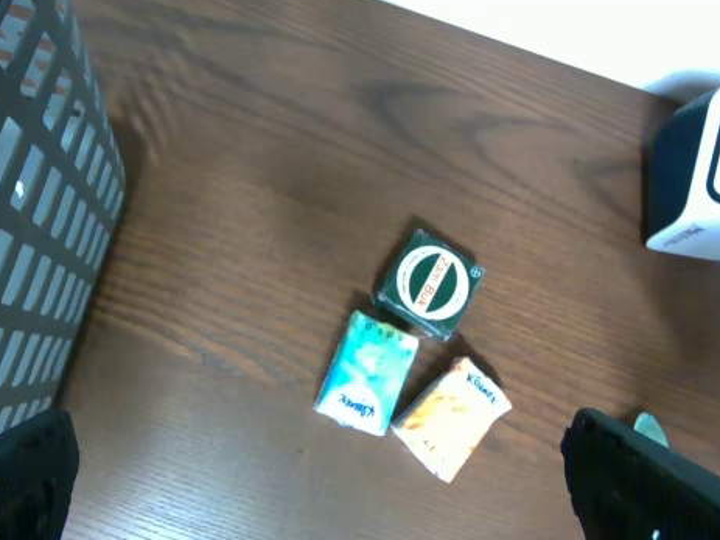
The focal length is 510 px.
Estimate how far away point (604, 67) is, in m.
0.46
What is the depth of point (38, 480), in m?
0.09
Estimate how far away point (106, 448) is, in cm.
35.2
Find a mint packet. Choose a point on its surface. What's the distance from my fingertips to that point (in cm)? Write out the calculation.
Where the fingertips would meet: at (311, 439), depth ~ 9.5 cm
Mint packet: at (377, 350), depth ~ 35.5 cm
Forward = object depth - fingertip depth = 35.5 - 9.5 = 26.0 cm
Right of the fingertips ~ 4.3 cm
Down from the fingertips ~ 3.0 cm
Distance = sqrt(forward**2 + right**2 + down**2) = sqrt(26.0**2 + 4.3**2 + 3.0**2) = 26.5 cm
